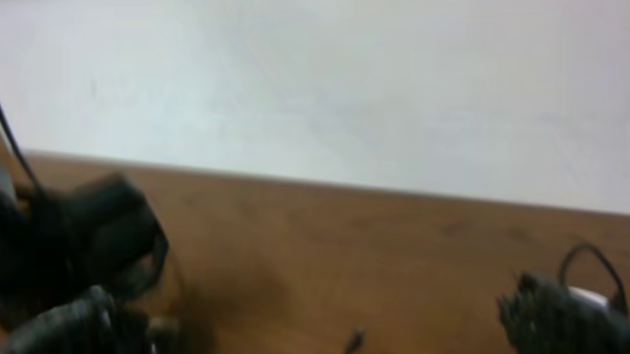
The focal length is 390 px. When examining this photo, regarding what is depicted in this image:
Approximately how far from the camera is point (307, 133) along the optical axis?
67.0 cm

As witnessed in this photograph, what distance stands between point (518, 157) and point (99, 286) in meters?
0.552

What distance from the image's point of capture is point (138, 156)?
2.730 ft

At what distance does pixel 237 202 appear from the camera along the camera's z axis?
0.685 meters

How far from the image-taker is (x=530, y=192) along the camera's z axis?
59.9 centimetres

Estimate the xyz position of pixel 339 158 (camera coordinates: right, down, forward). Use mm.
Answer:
(41, -31, 676)

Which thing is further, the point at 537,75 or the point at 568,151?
the point at 568,151

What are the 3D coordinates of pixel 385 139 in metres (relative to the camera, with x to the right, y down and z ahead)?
(0.111, -0.060, 0.630)

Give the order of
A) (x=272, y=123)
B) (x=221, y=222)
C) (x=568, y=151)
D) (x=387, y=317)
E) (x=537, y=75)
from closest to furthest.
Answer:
(x=387, y=317)
(x=537, y=75)
(x=568, y=151)
(x=221, y=222)
(x=272, y=123)

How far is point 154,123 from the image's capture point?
2.527 feet

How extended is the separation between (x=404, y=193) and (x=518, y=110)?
21.2 centimetres

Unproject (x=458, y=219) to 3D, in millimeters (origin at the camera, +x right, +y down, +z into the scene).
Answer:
(214, 63, 591)

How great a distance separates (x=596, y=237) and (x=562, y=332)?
1.863 ft

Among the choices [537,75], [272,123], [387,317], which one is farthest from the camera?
[272,123]

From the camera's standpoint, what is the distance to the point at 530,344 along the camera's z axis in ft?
0.263

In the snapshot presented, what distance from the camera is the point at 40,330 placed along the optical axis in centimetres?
7.3

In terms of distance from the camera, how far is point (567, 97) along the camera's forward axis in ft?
1.695

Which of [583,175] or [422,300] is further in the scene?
[583,175]

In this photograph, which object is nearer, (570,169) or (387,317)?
(387,317)

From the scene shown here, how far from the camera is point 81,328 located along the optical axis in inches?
3.17

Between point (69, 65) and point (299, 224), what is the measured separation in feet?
1.880

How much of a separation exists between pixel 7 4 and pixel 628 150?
1.075m

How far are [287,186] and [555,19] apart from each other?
46.5 cm
